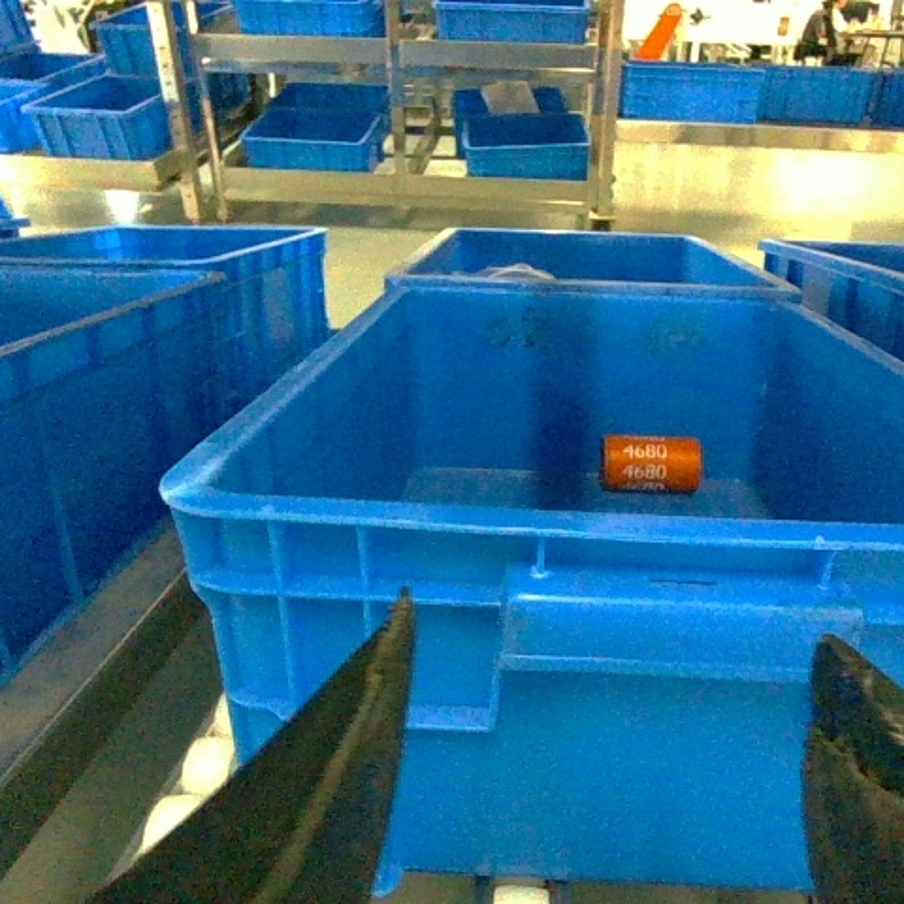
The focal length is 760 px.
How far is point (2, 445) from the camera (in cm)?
37.0
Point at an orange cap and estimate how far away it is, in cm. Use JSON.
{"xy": [652, 462], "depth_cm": 59.4}
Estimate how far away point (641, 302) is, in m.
0.593
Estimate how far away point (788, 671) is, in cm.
21.5
